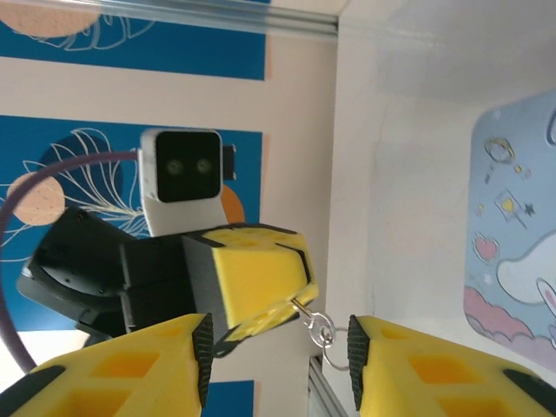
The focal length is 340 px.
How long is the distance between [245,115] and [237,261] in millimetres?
611

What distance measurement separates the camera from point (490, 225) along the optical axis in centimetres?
18.9

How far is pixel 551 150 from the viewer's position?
0.510 feet

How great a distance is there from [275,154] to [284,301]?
608 millimetres

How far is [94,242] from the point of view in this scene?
0.237 m

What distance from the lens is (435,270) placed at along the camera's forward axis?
347mm

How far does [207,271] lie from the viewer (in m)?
0.156

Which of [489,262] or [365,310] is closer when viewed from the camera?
[489,262]

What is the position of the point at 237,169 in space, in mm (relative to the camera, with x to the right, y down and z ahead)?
(-81, -81, 715)

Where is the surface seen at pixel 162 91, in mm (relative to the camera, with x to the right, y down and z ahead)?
(-227, -234, 681)

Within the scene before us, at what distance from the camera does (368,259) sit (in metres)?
0.500

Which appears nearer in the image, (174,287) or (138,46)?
(174,287)

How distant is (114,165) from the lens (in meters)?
0.671

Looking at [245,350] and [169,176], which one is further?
[245,350]

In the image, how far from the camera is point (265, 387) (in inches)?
29.51

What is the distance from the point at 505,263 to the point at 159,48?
2.304 ft

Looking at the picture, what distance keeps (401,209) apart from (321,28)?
0.490 m

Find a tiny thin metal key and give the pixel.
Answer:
[304,308]
